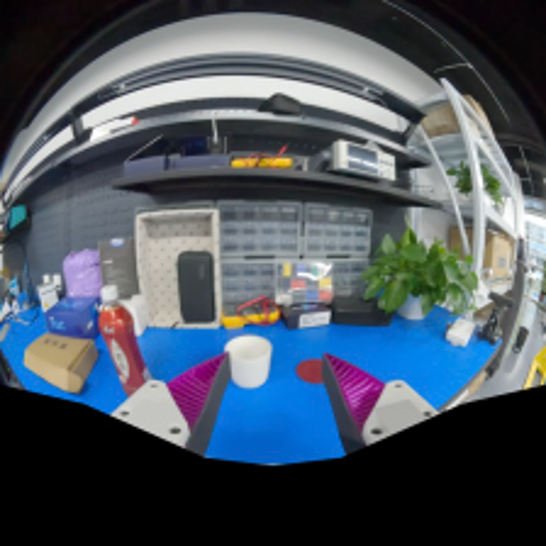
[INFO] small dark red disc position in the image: (310, 371)
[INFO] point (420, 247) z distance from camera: 55.7 cm
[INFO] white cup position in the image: (247, 361)
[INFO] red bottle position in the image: (120, 347)
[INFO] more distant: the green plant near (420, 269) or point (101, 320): the green plant near (420, 269)
